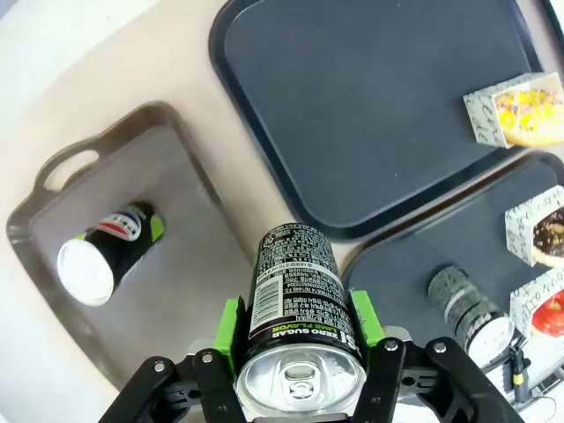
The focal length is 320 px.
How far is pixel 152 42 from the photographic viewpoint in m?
0.26

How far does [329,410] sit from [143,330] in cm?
32.4

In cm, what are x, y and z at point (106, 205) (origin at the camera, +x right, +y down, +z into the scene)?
(-18.9, -1.1, 30.9)

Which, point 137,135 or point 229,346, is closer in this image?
point 229,346

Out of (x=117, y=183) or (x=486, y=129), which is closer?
(x=486, y=129)

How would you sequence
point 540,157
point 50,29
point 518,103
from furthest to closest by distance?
1. point 540,157
2. point 50,29
3. point 518,103

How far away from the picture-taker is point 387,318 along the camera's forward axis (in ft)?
1.17

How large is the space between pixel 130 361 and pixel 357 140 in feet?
1.31

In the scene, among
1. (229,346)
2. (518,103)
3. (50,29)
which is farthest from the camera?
(50,29)

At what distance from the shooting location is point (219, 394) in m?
0.08

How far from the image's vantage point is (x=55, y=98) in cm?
27.5

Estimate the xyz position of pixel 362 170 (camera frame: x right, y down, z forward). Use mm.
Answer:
(79, -44, 303)

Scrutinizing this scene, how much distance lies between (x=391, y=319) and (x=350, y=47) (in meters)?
0.30

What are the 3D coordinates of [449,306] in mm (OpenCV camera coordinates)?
(169, 91, 283)

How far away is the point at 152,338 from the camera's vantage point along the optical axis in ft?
1.19

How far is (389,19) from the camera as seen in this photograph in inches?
10.14

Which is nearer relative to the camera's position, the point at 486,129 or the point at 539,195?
the point at 486,129

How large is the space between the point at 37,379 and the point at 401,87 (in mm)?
733

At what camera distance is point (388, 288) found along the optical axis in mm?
343

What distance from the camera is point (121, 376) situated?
37.8 centimetres

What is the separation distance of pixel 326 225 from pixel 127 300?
0.817 ft

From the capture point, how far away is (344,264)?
337 millimetres

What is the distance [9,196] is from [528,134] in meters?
0.58
